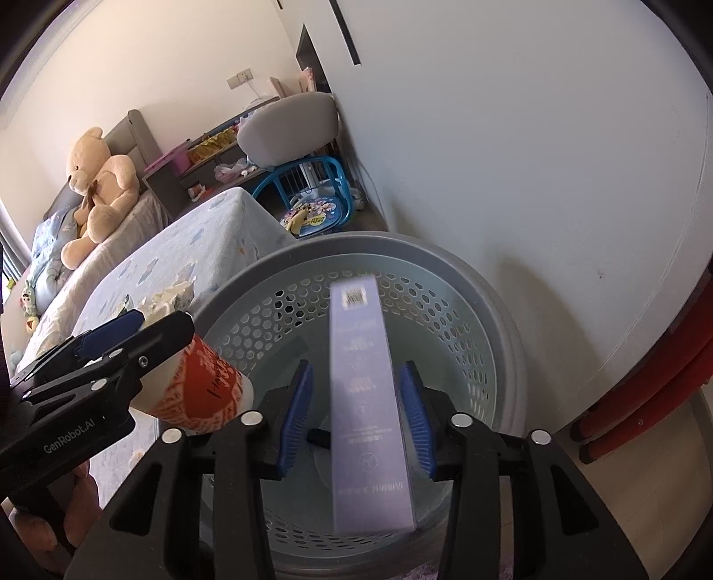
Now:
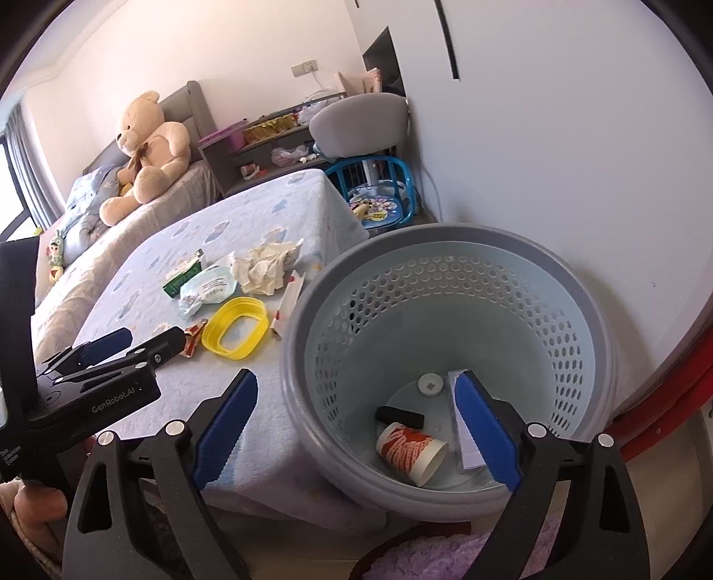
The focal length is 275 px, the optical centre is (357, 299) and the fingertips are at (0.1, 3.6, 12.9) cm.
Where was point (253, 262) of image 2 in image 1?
[155, 307]
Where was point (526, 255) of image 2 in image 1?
[414, 260]
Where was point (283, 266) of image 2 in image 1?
[176, 309]
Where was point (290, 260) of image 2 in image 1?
[183, 302]
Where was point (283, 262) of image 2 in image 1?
[174, 305]
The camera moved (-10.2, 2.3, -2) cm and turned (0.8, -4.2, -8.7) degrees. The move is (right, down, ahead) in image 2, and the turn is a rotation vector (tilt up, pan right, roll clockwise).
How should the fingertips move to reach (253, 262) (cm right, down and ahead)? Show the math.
Same point in image 1: (155, 307)
Lens distortion: too large to triangulate
Depth by eye: about 29.8 cm
Right of the camera: about -11.9 cm
Down from the camera: about -4.3 cm
From the fingertips = (right, down, depth) - fingertips = (-11.9, -4.3, 29.8) - (0.1, 3.6, 12.9) = (-12.0, -7.9, 16.9) cm
Between the fingers? no
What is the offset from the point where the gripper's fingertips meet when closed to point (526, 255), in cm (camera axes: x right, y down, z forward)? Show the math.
Same point in image 1: (414, 260)
Lens distortion: too large to triangulate
Depth by eye: about 23.1 cm
Right of the camera: about 16.6 cm
Down from the camera: about -4.3 cm
From the fingertips = (right, down, depth) - fingertips = (16.6, -4.3, 23.1) - (0.1, 3.6, 12.9) = (16.5, -7.9, 10.2) cm
Between the fingers? no
